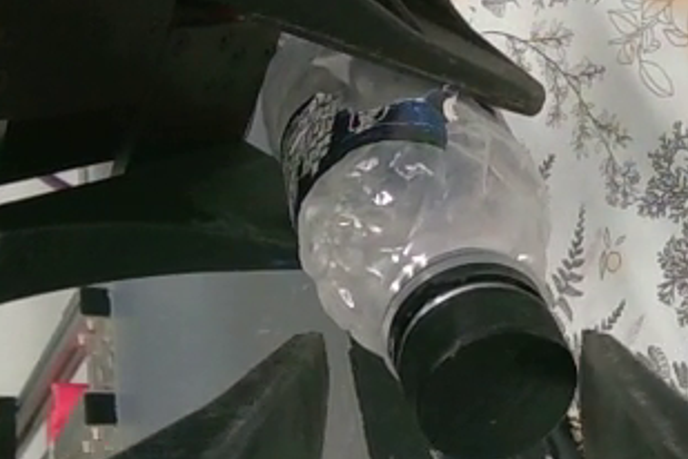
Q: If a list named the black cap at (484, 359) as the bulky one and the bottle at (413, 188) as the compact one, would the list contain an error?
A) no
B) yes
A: B) yes
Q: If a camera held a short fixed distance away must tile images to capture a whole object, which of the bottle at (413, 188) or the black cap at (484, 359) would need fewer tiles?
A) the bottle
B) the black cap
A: B) the black cap
